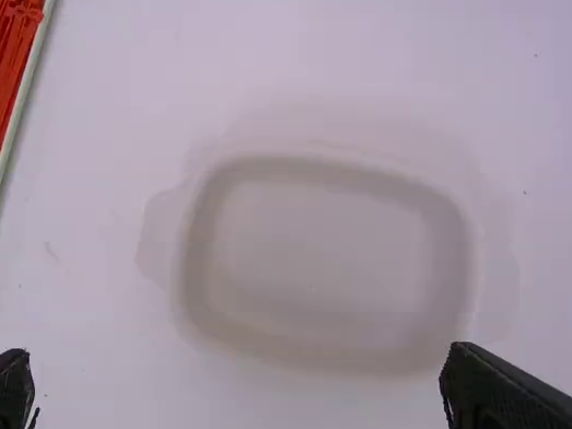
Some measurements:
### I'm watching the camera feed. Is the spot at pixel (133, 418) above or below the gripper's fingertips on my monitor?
In the shot, the spot at pixel (133, 418) is below the gripper's fingertips.

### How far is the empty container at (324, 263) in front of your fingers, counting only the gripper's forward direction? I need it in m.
I'd say 0.193 meters.

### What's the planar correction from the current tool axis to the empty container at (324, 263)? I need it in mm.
It's 61 millimeters right and 95 millimeters down in the gripper's frame.

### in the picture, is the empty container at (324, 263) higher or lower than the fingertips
The empty container at (324, 263) is higher in the picture.

